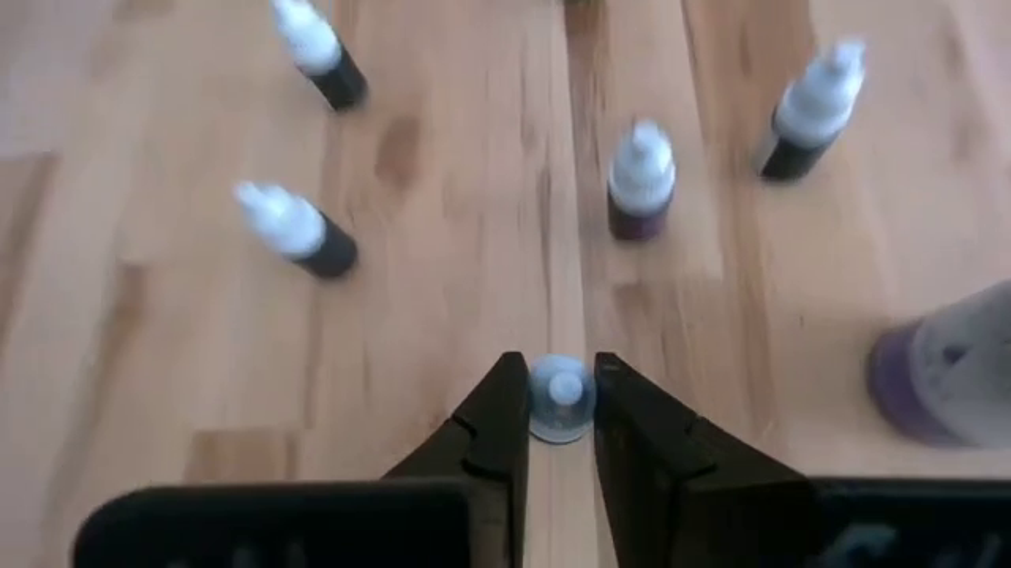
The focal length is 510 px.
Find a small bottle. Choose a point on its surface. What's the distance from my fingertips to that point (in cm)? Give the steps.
Where the fingertips would meet: pixel (559, 372), depth: about 10.9 cm
Small bottle: pixel (289, 223), depth: about 14.6 cm
Forward = object depth - fingertip depth = 14.6 - 10.9 = 3.7 cm
Right of the fingertips: about -7.3 cm
Down from the fingertips: about -3.6 cm
Distance = sqrt(forward^2 + right^2 + down^2) = sqrt(3.7^2 + (-7.3)^2 + (-3.6)^2) = 8.9 cm
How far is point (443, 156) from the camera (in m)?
0.187
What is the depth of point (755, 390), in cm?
14.5
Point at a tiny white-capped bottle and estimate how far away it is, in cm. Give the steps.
Position in the image: (324, 62)
Edge pixels: (296, 64), (337, 38)
Size in pixels = sqrt((337 - 296)^2 + (64 - 38)^2) = 49 px
Physical size: about 1.7 cm
Depth = focal length * physical size / size in pixels = 510 * 1.7 / 49 = 17.7 cm
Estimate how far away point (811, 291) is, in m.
0.152
